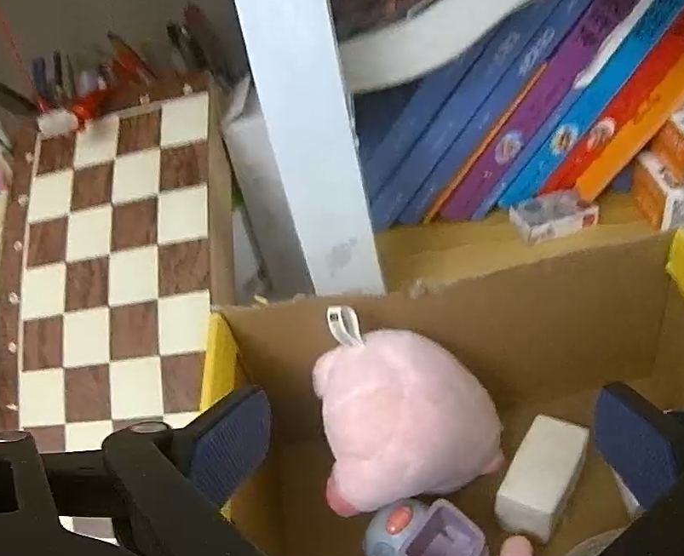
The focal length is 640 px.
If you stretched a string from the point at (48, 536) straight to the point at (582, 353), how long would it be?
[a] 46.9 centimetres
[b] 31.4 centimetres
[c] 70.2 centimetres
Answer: b
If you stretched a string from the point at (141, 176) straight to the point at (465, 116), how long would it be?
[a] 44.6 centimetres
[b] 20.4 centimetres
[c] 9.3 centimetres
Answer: b
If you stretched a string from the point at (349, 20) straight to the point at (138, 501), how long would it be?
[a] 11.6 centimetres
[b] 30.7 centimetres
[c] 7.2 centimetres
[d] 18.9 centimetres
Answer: b
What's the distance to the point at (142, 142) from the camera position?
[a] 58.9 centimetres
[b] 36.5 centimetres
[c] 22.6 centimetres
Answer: b
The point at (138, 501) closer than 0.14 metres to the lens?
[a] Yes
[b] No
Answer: a
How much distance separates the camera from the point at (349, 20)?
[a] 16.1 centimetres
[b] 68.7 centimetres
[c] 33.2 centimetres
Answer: c
